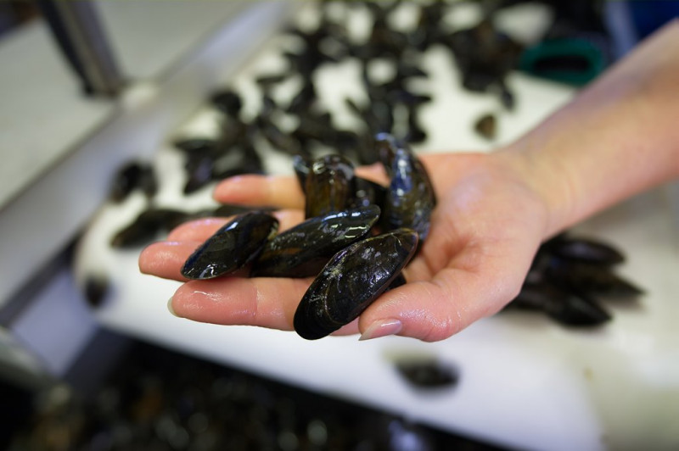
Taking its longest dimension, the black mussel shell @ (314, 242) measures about 6 centimeters.
